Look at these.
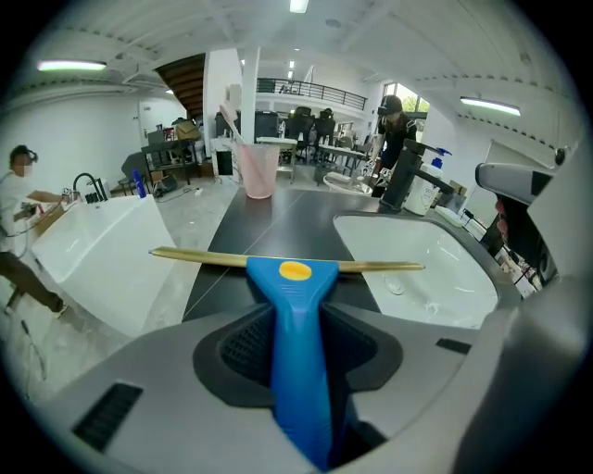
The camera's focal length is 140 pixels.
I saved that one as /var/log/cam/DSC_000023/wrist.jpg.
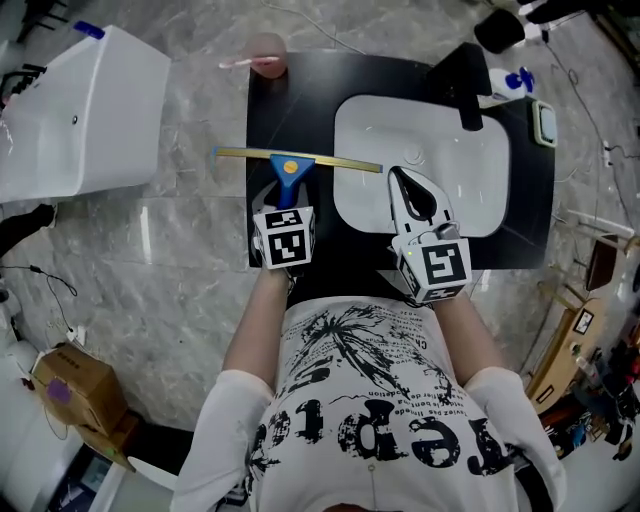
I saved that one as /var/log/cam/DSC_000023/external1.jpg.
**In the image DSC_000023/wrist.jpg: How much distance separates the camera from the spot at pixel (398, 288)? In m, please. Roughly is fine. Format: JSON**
{"result_m": 0.17}

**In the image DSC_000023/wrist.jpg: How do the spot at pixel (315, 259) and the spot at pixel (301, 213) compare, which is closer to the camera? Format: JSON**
{"result": "spot at pixel (315, 259)"}

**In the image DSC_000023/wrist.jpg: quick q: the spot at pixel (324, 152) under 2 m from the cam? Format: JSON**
{"result": false}

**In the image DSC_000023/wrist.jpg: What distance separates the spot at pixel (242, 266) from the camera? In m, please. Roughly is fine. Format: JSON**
{"result_m": 0.16}

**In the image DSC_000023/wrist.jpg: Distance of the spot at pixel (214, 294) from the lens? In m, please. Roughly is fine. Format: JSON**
{"result_m": 0.14}

